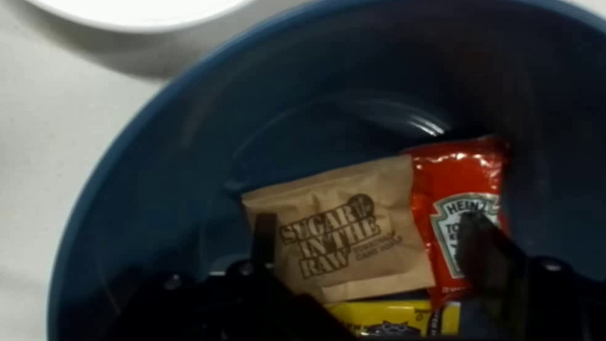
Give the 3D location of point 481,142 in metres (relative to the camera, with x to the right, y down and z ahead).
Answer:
(0.058, -0.009, 0.149)

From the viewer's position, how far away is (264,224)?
14.8cm

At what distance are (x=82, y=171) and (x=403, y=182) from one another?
0.112m

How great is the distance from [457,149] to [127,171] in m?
0.101

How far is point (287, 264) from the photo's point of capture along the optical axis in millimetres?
152

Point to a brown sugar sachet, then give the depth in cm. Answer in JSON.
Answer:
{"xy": [359, 231], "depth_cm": 15.3}

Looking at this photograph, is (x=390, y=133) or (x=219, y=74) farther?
(x=390, y=133)

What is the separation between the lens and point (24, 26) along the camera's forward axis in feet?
0.468

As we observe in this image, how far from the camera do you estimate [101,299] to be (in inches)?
4.74

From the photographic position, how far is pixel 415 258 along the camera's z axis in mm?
155

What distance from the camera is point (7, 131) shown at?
0.152m

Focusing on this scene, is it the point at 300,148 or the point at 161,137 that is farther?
the point at 300,148

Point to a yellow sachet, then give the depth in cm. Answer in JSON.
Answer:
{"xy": [409, 316], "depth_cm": 15.8}

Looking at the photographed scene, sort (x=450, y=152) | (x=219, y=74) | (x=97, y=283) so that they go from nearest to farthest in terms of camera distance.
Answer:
(x=219, y=74), (x=97, y=283), (x=450, y=152)

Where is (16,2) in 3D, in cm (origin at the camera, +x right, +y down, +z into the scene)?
(-9.0, -5.3, 14.0)

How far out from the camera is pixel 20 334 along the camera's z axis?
0.177 meters

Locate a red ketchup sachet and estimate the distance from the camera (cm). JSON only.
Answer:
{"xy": [455, 180], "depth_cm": 15.0}

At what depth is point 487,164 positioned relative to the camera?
0.149m

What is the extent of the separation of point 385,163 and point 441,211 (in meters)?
0.025

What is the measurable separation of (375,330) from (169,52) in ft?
0.386
